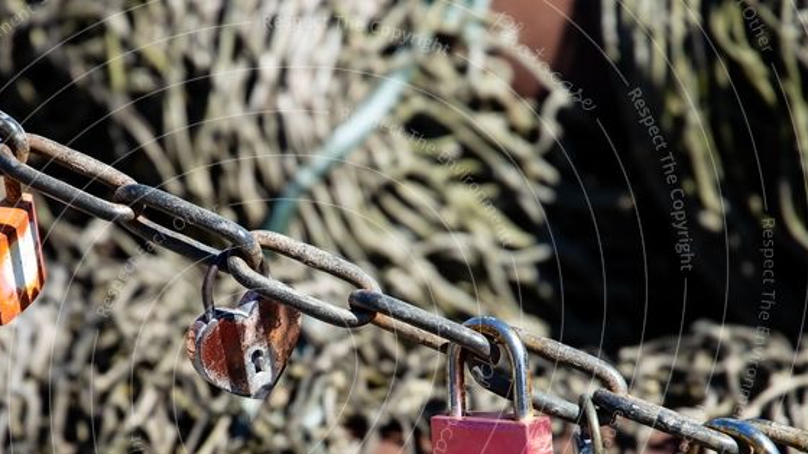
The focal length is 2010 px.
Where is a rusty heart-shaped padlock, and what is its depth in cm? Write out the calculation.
Location: (242, 341)
Opposite edges: (204, 314), (284, 370)
Apparent size = √((284 - 204)² + (370 - 314)²) = 98 px
True size ≈ 3.1 cm
Depth = focal length · true size / apparent size = 2010 · 3.1 / 98 = 63.6 cm
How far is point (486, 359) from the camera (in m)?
0.603
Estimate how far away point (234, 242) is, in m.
0.600
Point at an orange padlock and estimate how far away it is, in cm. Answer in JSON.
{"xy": [3, 245], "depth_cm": 63.9}
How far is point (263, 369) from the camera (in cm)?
63.7
